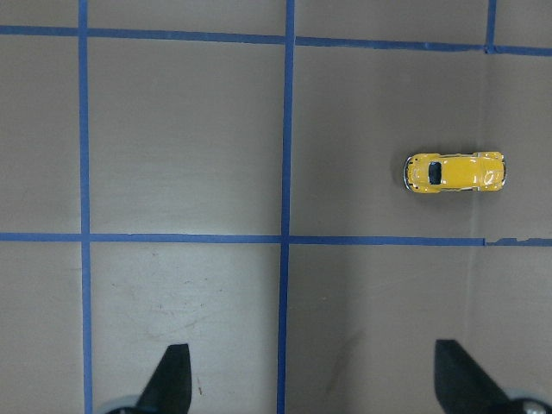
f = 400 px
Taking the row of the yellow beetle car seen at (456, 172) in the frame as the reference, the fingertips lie below it.
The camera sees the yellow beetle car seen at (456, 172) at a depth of 461 mm.
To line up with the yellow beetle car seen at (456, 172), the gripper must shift right.
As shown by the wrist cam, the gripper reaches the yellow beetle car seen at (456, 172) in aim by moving up.
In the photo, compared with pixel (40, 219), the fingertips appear lower.
